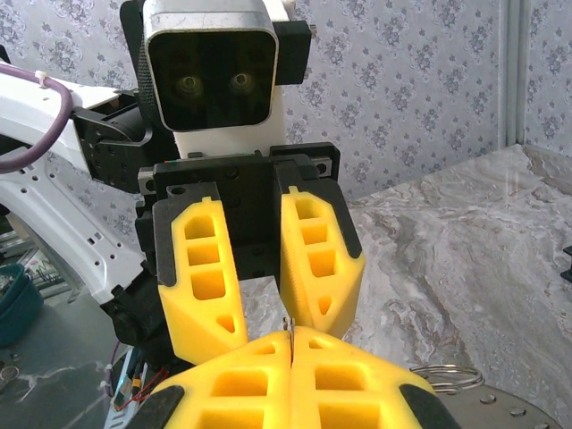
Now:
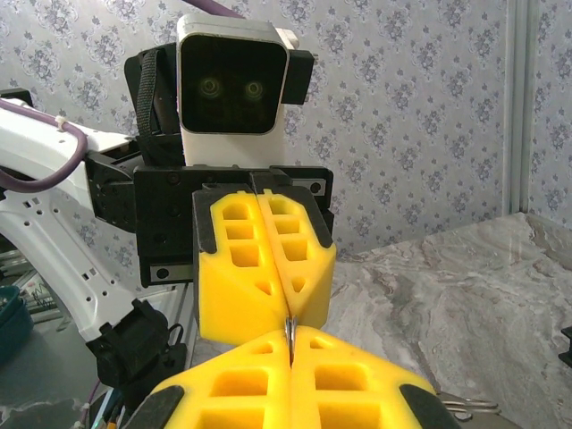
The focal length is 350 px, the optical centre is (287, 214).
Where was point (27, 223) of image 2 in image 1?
[24, 190]
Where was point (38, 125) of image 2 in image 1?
[18, 83]
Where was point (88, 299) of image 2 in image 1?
[96, 264]
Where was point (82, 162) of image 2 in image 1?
[70, 120]
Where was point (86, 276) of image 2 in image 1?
[91, 241]
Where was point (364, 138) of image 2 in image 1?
[355, 80]
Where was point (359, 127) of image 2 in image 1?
[350, 68]
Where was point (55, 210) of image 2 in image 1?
[51, 175]
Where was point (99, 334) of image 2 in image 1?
[112, 297]
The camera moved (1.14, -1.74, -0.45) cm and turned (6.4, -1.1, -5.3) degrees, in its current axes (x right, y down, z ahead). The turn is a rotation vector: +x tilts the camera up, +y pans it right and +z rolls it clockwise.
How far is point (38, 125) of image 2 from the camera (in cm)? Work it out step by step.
In image 1: (18, 83)
Lens distortion: small
Corrected for the turn = (18, 83) rotated by (-6.4, 1.1, 5.3) degrees = (49, 105)
Parallax in y = 105 - 125 = -20 px
Pixels from centre = 105 - 214 = -109 px
Depth = (focal length · move down - pixels from centre · move ahead) / parallax = (350 · (-1.74) - (-109) · (-0.45)) / (-20) = (-609 - 49.05) / (-20) = -658.05 / (-20) = 32.9 cm
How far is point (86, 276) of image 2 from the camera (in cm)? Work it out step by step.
In image 1: (91, 241)
Lens distortion: small
Corrected for the turn = (91, 241) rotated by (-6.4, 1.1, 5.3) degrees = (94, 262)
Parallax in y = 262 - 276 = -14 px
Pixels from centre = 262 - 214 = 48 px
Depth = (focal length · move down - pixels from centre · move ahead) / parallax = (350 · (-1.74) - 48 · (-0.45)) / (-14) = (-609 - (-21.6)) / (-14) = -587.4 / (-14) = 42.0 cm
